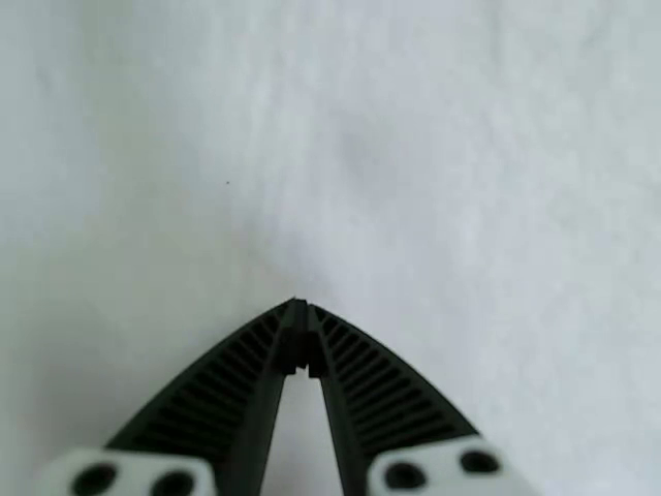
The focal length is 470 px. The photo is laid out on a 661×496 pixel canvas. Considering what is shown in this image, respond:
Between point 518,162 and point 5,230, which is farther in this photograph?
point 5,230

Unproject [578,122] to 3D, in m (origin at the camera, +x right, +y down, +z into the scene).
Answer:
(0.067, -0.033, 0.127)

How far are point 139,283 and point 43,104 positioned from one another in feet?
0.22

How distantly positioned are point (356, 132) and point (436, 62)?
0.03 m

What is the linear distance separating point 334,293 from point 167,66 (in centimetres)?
8.8

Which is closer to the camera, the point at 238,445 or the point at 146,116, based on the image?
the point at 238,445

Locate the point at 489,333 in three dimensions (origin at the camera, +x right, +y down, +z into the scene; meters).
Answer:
(0.045, 0.025, 0.133)

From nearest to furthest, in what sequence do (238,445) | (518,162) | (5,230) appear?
1. (238,445)
2. (518,162)
3. (5,230)

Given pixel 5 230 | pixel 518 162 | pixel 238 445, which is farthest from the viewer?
pixel 5 230

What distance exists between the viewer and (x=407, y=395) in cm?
9.4

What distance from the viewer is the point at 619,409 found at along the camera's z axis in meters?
0.13

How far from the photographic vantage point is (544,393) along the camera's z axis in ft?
0.43

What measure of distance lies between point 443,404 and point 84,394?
127 mm

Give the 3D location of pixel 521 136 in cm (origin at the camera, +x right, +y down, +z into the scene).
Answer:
(5.3, -3.0, 12.9)

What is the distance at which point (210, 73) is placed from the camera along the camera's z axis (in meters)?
0.14

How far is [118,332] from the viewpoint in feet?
0.51

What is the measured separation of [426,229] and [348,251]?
0.077 feet

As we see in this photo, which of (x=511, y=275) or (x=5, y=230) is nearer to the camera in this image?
(x=511, y=275)

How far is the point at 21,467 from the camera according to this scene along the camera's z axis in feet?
0.54

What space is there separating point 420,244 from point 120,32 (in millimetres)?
117

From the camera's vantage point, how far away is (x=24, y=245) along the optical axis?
0.526 feet

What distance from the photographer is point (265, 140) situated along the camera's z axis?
143mm

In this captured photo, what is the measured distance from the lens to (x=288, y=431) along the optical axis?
5.74 inches
